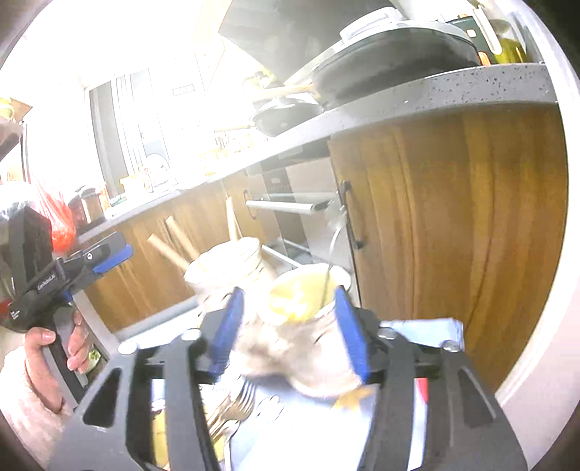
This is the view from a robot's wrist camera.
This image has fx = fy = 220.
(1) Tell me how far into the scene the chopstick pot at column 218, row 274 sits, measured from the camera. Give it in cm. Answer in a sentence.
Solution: The range from the camera to the chopstick pot at column 218, row 274 is 18.2 cm.
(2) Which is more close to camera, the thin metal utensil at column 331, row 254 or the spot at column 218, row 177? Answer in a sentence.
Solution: Of the spot at column 218, row 177 and the thin metal utensil at column 331, row 254, the one nearer the lens is the thin metal utensil at column 331, row 254.
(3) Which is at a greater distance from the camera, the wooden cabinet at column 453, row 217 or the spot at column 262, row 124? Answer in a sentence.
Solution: Measured from the camera, the farther of the wooden cabinet at column 453, row 217 and the spot at column 262, row 124 is the spot at column 262, row 124.
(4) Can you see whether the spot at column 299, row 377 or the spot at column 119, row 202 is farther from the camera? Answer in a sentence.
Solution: Of the spot at column 299, row 377 and the spot at column 119, row 202, the one with the larger depth is the spot at column 119, row 202.
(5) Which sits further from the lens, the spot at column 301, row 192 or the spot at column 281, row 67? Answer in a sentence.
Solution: Of the spot at column 281, row 67 and the spot at column 301, row 192, the one with the larger depth is the spot at column 281, row 67.
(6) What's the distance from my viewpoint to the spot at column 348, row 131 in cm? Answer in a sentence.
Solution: The camera depth at the spot at column 348, row 131 is 34.8 cm.
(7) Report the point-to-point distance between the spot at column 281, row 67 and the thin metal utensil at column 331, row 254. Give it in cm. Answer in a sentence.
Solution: The direct distance between the spot at column 281, row 67 and the thin metal utensil at column 331, row 254 works out to 112.8 cm.
